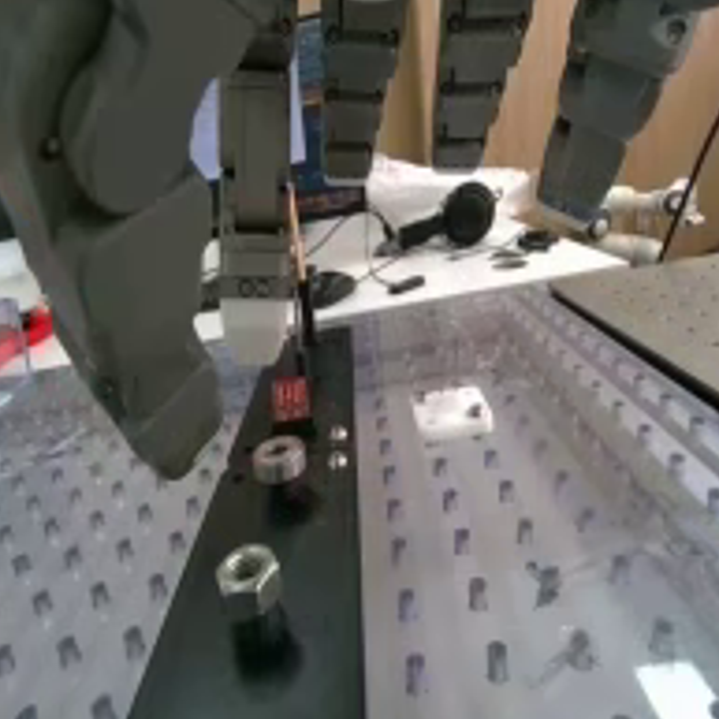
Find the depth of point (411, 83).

About 102.3 in.

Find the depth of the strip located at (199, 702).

About 5.7 in.

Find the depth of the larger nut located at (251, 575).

About 6.5 in.

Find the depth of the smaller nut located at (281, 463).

About 8.6 in.

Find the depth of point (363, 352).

About 15.7 in.

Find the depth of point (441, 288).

About 31.9 in.

